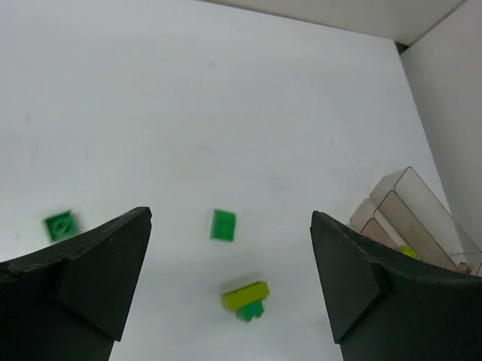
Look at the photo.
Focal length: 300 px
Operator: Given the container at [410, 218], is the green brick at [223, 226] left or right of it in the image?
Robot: Left.
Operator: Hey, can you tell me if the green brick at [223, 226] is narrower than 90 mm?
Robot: Yep.
